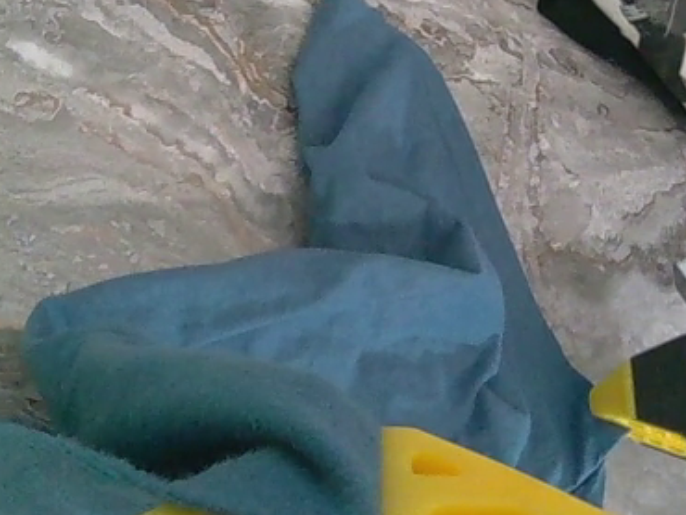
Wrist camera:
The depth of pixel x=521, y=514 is 71 millimetres.
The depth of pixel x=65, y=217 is 354 millimetres.
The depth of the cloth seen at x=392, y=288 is 384 millimetres.
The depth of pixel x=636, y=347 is 545 millimetres.
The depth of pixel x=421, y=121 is 460 millimetres.
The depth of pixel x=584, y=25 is 575 millimetres.
